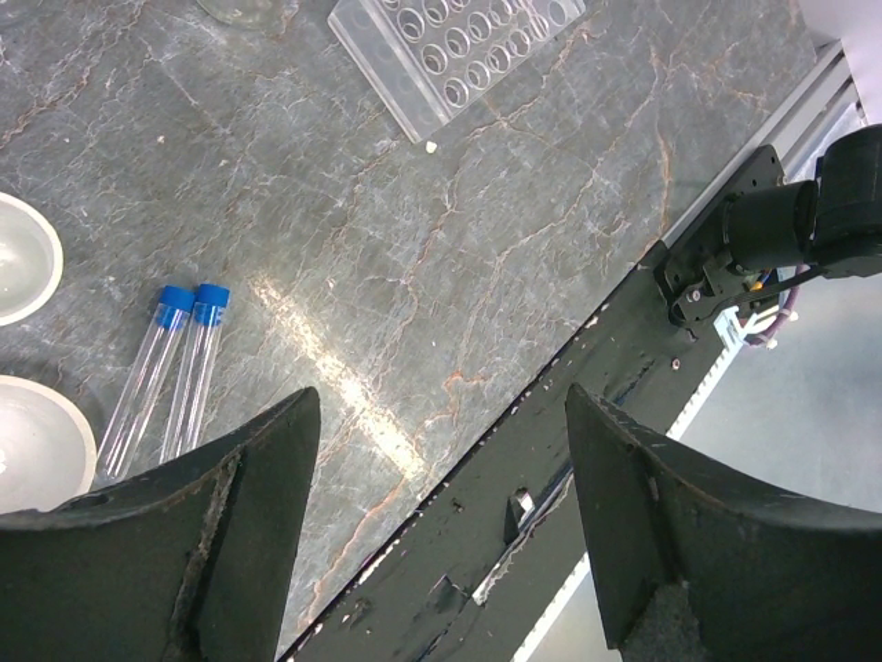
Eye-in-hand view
Operator: What sign is the small white dish at <32, 258>'s horizontal offset from centre if leftward counts as positive, positive or negative?
Robot: Positive.
Operator: To hold on to the blue cap at <212, 295> for as long as possible while panning, which way should the camera go, left or right?
Robot: Left.
